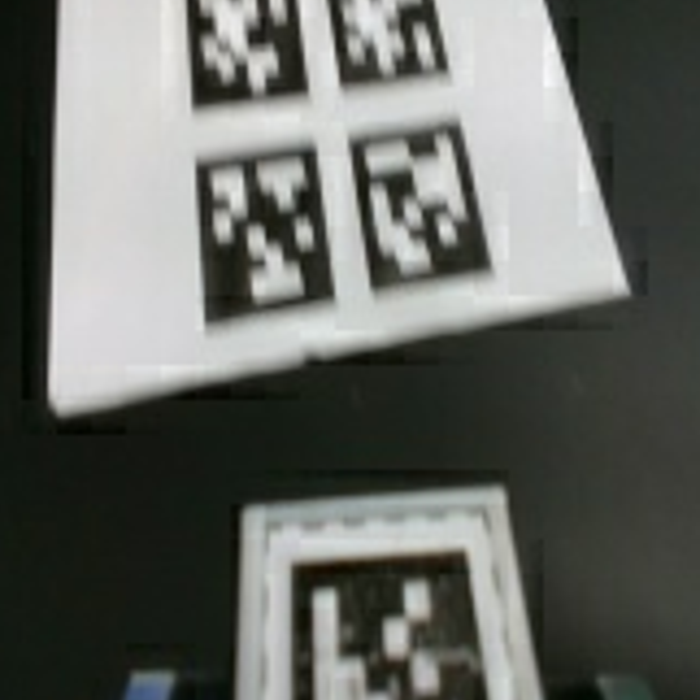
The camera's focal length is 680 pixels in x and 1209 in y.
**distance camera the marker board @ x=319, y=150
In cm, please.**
27.5 cm

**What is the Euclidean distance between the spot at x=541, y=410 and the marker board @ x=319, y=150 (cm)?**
10.3 cm

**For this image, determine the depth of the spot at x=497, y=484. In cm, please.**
23.1 cm

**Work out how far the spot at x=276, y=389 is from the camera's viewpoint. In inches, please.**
9.3 in

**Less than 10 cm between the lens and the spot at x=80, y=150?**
No

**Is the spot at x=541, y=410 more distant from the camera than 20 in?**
No

